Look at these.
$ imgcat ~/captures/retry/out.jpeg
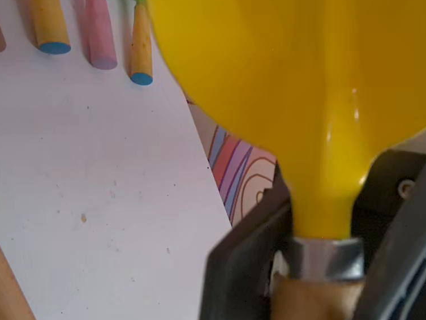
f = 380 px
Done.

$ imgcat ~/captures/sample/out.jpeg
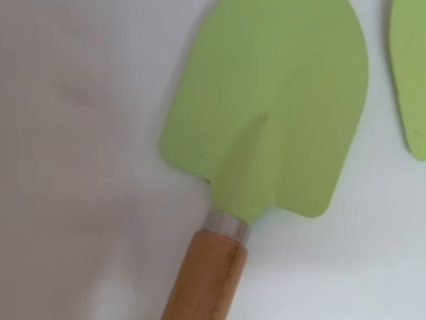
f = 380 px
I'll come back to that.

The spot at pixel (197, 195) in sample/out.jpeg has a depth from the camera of 0.161 m.
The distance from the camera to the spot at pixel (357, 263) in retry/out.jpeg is 0.075 m.
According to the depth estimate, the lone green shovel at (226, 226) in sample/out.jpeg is 0.145 m from the camera.
